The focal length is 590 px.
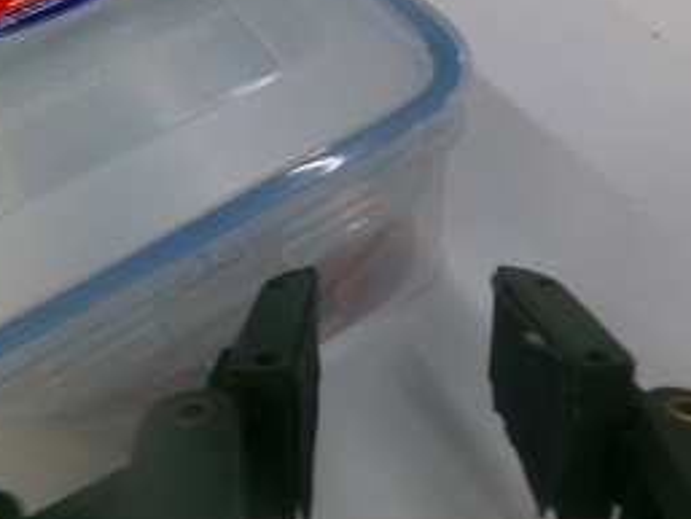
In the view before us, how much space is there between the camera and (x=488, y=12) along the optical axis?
217 mm

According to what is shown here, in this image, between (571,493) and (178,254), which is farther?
(178,254)

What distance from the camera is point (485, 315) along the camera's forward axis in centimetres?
15.5

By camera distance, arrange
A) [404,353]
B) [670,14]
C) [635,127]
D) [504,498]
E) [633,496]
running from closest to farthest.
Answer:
1. [633,496]
2. [504,498]
3. [404,353]
4. [635,127]
5. [670,14]

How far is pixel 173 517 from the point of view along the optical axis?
0.172 ft

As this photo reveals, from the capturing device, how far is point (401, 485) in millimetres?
136

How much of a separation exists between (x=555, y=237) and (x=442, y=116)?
0.240 feet

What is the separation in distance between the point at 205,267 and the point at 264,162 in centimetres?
9.4

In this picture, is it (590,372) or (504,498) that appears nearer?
(590,372)

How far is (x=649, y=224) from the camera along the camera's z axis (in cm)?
16.1

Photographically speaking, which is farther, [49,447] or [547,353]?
[49,447]

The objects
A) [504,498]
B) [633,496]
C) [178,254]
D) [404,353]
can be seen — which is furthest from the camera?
[404,353]

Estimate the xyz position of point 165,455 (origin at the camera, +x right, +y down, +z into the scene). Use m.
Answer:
(-0.019, 0.021, 0.061)

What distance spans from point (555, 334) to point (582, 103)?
134mm

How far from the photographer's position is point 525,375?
0.282ft

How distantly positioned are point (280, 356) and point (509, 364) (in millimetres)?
40

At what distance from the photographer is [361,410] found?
14.8 centimetres

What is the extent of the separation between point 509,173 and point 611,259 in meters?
0.040

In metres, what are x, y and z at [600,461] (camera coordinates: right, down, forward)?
(0.033, 0.026, 0.074)

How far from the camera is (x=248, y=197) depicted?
10.4 cm

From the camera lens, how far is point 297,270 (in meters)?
0.099

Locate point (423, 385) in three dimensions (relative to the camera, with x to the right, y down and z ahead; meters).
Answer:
(0.020, 0.032, 0.148)
